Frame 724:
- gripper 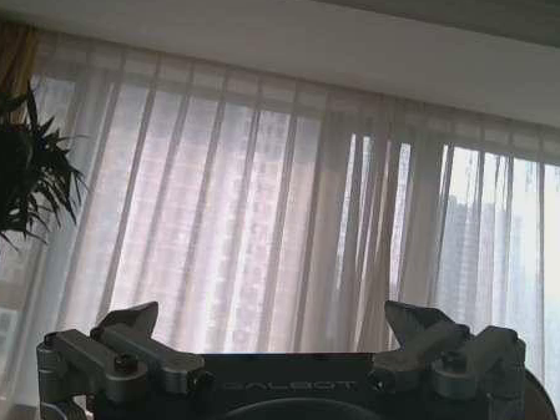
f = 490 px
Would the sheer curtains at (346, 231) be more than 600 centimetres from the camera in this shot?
no
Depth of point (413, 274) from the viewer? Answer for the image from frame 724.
259 centimetres
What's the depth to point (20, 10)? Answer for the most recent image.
220 centimetres
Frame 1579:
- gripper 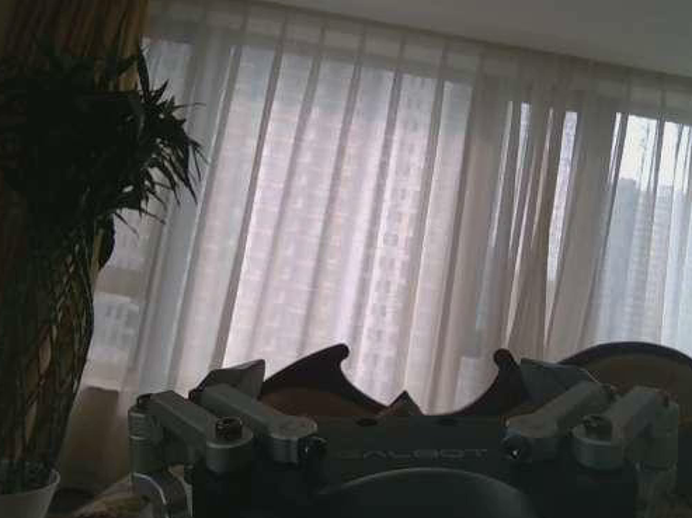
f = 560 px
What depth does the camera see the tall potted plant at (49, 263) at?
175 centimetres
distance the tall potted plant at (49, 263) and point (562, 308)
204 centimetres
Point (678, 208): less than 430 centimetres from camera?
yes
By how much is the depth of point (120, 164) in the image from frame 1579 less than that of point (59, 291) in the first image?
56 centimetres
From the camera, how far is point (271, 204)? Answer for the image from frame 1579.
251 centimetres
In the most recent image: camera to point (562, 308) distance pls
247 centimetres
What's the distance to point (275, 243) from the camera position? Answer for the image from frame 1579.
249 centimetres
